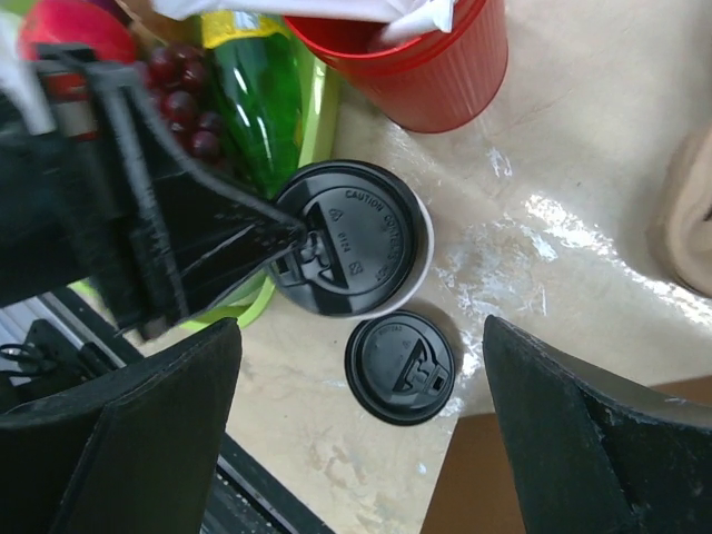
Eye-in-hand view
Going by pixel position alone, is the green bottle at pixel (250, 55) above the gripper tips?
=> yes
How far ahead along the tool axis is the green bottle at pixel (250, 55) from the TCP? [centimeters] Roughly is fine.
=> 24 centimeters
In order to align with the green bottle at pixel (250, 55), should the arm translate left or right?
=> left
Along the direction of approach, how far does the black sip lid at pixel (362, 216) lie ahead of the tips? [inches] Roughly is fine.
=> 3 inches
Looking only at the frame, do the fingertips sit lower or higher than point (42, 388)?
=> higher
